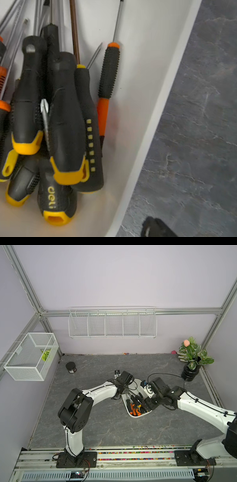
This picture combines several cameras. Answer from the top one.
Give me the range from the camera to the black-and-yellow handles located at [56, 200].
(A) 0.68 meters
(B) 0.33 meters
(C) 0.16 meters

(C)

Need depth of the screwdrivers located at [36, 112] from the camera.
(A) 0.05 meters
(B) 0.08 meters
(C) 0.02 meters
(D) 0.15 meters

(D)

What's the range from the camera to the spot at pixel [110, 200]?
(A) 0.16 meters
(B) 0.51 meters
(C) 0.28 meters

(A)

What depth does the camera see the spot at pixel [18, 72] at?
(A) 0.02 meters
(B) 0.18 meters
(C) 0.08 meters
(D) 0.04 meters

(B)

How far into the scene is the spot at pixel [2, 152], counting from the camera?
(A) 0.15 meters
(B) 0.07 meters
(C) 0.10 meters

(A)

Depth estimate for the spot at pixel [35, 200], please.
(A) 0.04 meters
(B) 0.08 meters
(C) 0.02 meters
(D) 0.17 meters

(D)

Estimate how far from the lens the spot at pixel [197, 109] is.
(A) 0.15 meters
(B) 0.23 meters

(B)

Estimate the camera's range to the spot at pixel [226, 170].
(A) 0.11 meters
(B) 0.23 meters

(B)

